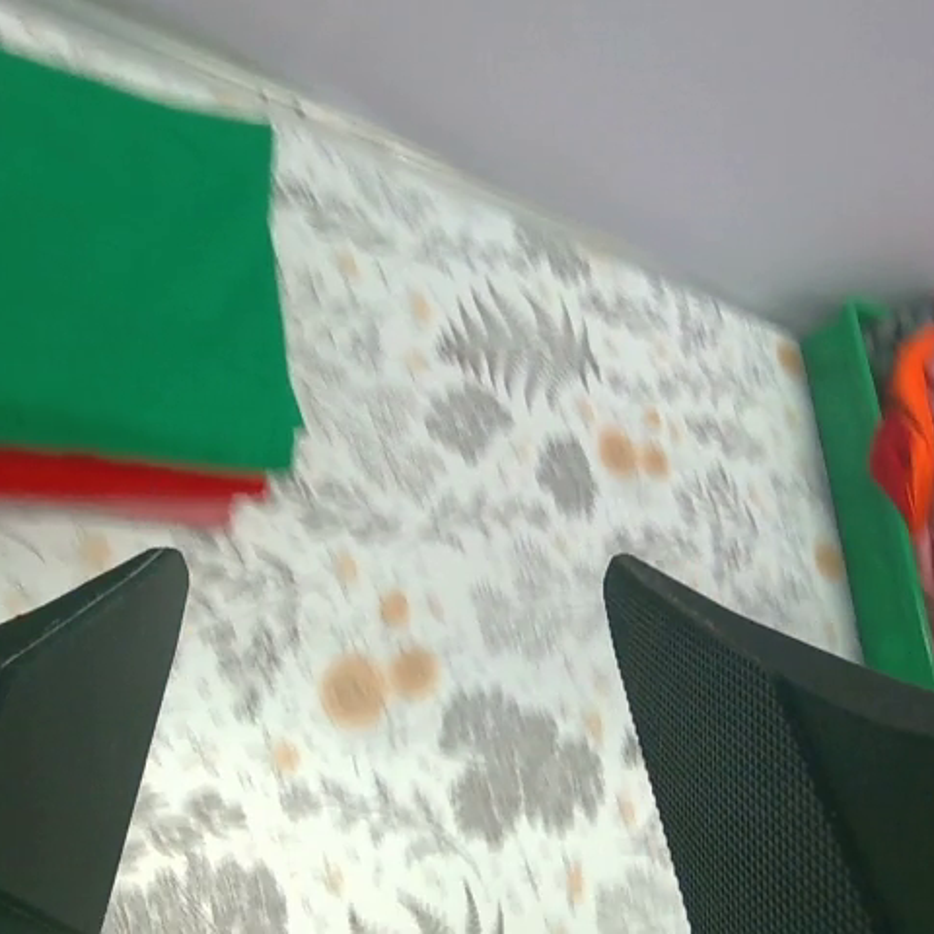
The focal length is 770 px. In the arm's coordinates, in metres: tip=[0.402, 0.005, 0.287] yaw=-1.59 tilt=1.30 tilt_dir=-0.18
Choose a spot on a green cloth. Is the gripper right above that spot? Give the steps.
Green cloth: pixel (32, 261)
Where the gripper would land: (110, 686)
Gap right in the picture ≈ -0.072 m
Gap up in the picture ≈ 0.168 m
Picture right, in the arm's axes = (cos(yaw), sin(yaw)) = (cos(-1.59), sin(-1.59)) = (-0.019, -1.000)
Picture up, in the arm's axes = (-sin(yaw), cos(yaw)) = (1.000, -0.019)
Move = gap right * picture right + gap up * picture up = -0.072 * (-0.019, -1.000) + 0.168 * (1.000, -0.019) = (0.169, 0.069) m
Goal = tip + move = (0.402, 0.005) + (0.169, 0.069) = (0.571, 0.074) m
Length of the move = sqrt(0.169^2 + 0.069^2) = 0.183 m
Lined up (within 0.02 m)? 0.183 >= 0.02, so no
